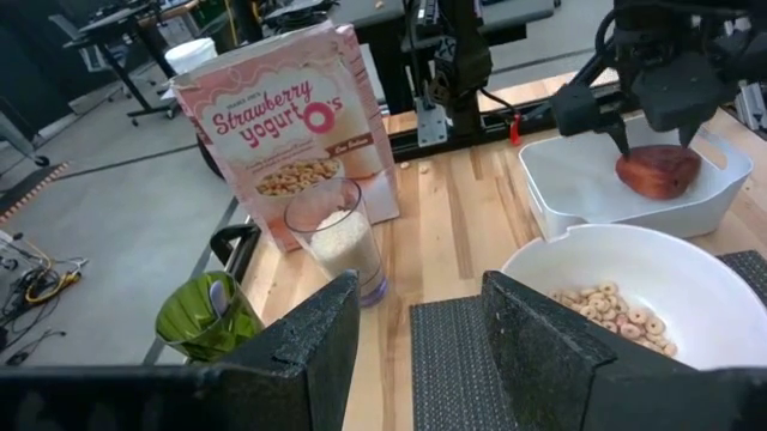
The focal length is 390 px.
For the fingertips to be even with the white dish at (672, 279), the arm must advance 0.194 m.
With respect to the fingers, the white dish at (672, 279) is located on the right.
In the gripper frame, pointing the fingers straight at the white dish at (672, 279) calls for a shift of 0.232 m to the right and 0.104 m down.
